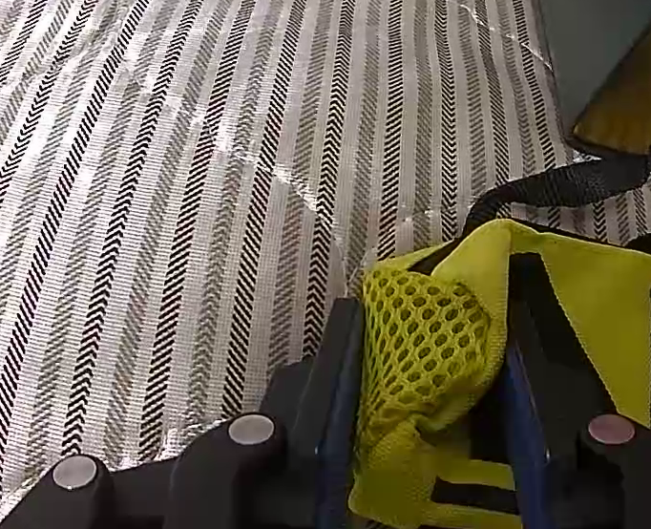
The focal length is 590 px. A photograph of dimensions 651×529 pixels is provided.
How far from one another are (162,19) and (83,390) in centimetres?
10.7

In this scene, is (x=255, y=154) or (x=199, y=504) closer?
(x=199, y=504)

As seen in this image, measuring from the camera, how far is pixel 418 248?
0.142 m

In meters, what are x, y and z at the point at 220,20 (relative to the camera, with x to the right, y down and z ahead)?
(-0.034, -0.071, 0.163)

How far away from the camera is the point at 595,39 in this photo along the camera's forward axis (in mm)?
148

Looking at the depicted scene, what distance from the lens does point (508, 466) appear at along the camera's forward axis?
0.345 ft

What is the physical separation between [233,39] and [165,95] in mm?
29

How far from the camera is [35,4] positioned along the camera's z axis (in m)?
0.153

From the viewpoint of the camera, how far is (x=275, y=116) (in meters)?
0.152

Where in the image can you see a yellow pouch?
(589, 349)

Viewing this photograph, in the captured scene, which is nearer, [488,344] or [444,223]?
[488,344]

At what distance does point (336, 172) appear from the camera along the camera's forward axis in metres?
0.148

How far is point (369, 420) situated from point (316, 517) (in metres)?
0.033

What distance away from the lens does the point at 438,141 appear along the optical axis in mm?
158

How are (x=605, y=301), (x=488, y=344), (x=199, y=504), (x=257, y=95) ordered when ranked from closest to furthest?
(x=199, y=504), (x=488, y=344), (x=605, y=301), (x=257, y=95)

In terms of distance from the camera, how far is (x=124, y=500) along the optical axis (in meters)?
0.078

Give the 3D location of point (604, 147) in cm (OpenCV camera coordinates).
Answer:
(8.6, -3.5, 16.4)

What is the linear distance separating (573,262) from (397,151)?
0.055 meters
